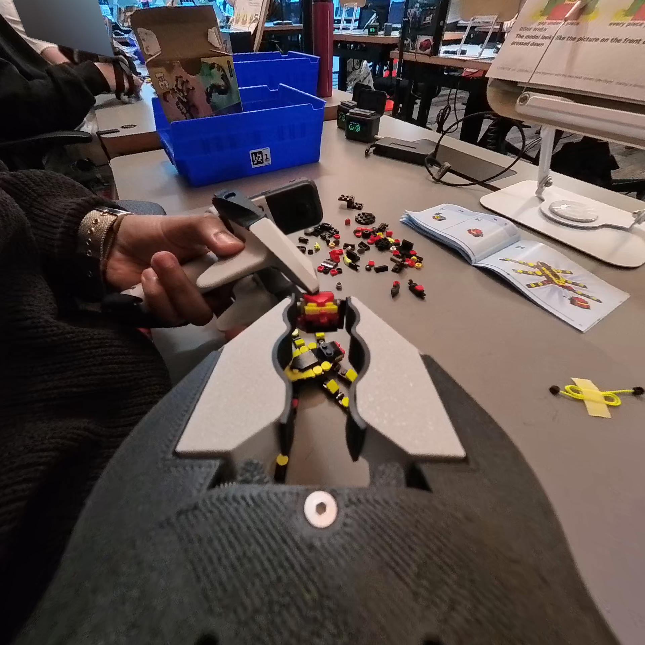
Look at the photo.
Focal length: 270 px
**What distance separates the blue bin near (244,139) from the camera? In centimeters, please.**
48.0 cm

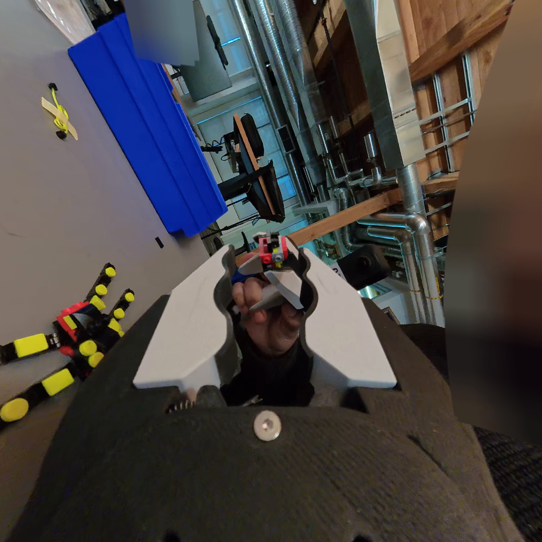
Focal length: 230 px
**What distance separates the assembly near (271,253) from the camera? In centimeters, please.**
15.6 cm

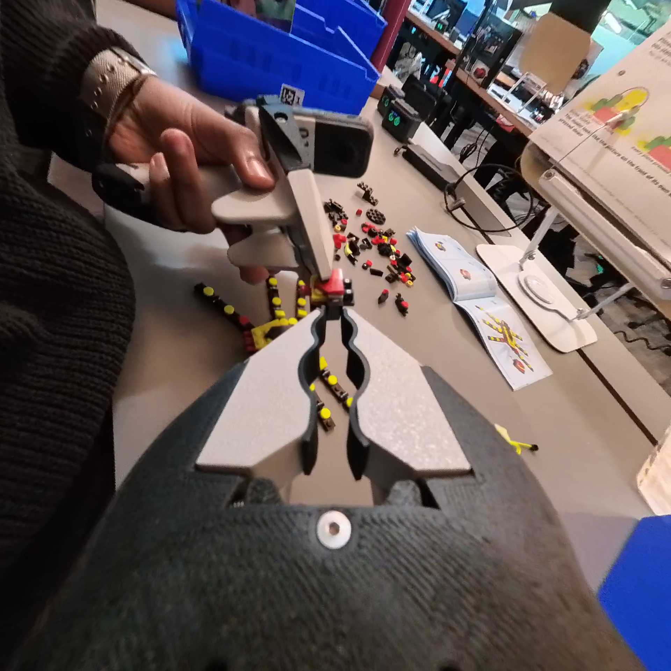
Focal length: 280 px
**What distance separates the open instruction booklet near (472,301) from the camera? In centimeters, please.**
39.6 cm

